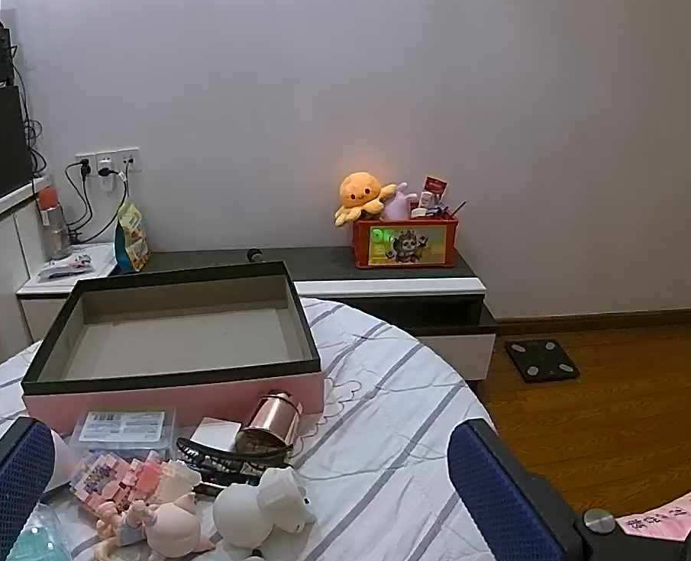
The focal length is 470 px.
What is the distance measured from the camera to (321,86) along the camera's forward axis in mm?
1470

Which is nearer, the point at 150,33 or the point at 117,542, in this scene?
the point at 117,542

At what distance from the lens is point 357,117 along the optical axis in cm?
152.5

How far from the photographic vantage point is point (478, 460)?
0.100 m

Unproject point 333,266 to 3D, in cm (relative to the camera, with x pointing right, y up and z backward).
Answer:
(-3.9, 4.4, -151.5)

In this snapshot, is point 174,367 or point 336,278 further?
point 336,278

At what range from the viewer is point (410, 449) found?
386 mm

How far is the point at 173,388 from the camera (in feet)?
1.252

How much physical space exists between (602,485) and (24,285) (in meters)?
1.915

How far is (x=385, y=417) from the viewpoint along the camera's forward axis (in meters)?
0.426

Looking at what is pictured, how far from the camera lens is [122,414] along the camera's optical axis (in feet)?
1.191

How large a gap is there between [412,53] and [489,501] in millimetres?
1598

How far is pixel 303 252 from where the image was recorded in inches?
63.71

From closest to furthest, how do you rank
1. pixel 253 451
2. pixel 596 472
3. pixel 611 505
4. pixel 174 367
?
1. pixel 253 451
2. pixel 174 367
3. pixel 611 505
4. pixel 596 472

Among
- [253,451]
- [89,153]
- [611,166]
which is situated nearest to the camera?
[253,451]

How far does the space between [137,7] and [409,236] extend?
3.880 feet

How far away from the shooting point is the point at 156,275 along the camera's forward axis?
1.889 ft

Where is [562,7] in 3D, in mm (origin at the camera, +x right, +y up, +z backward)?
(869, 999, -1419)

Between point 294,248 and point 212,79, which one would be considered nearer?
point 212,79

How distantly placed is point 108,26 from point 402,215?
117.9cm

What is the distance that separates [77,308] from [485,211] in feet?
4.900

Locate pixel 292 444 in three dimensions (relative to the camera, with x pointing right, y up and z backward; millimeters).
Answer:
(-40, -134, -368)

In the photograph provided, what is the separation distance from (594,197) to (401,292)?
1015mm
